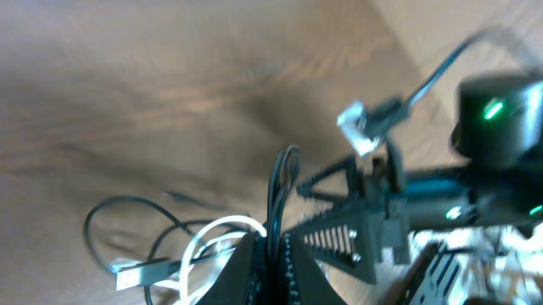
Operator: I need to know: is the point at (325, 149) over 78 centimeters from the camera? Return a boolean.
Robot: false
Operator: what is distance of the point at (433, 215) to the camera
Measure in centimetres. Answer in a sentence.
Robot: It's 22.0 centimeters away.
Operator: Which is the closer of the two, the point at (75, 235) or the point at (160, 217)? Answer in a sentence.
Robot: Pretty sure it's the point at (75, 235).
Operator: Tell me the distance between the point at (325, 149) and the point at (263, 125). Measure in centimetres. Tell me briefly.
Robot: Looks like 12.0 centimeters.
Operator: the depth at the point at (263, 125) in centimetres? Tell me briefly.
Robot: About 42.4 centimeters.
Operator: Find the distance between the point at (319, 280) and the camera. Measure in centimetres. Answer in a sentence.
Robot: I'd say 6.3 centimeters.
Operator: Determine the distance from the point at (433, 215) to the point at (160, 217). Measure in centimetres. Tell me briefly.
Robot: Around 27.0 centimeters.
